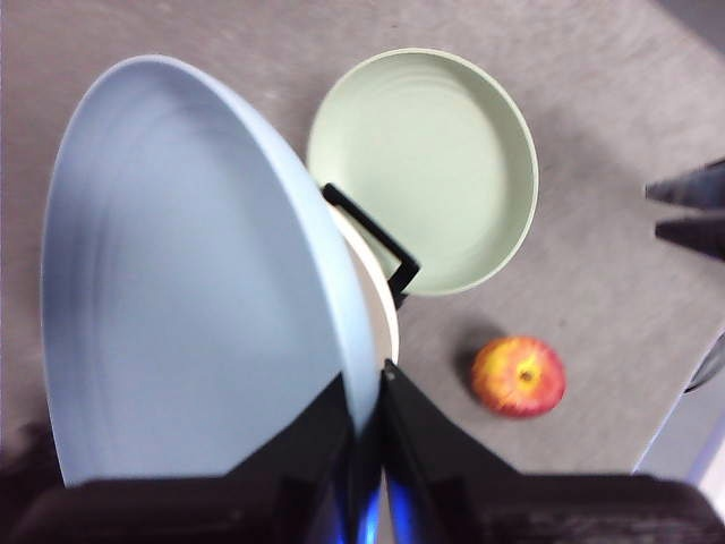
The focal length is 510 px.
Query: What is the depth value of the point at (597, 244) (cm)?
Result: Estimated at 56.4 cm.
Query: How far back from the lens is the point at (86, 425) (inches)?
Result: About 8.8 in from the camera.
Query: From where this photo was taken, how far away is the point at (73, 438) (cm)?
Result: Looks like 22.4 cm.
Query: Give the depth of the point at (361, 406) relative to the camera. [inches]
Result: I'd say 4.1 in.
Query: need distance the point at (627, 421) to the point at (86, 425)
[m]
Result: Around 0.459 m, point to point.
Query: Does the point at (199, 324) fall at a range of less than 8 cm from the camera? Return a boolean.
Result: False
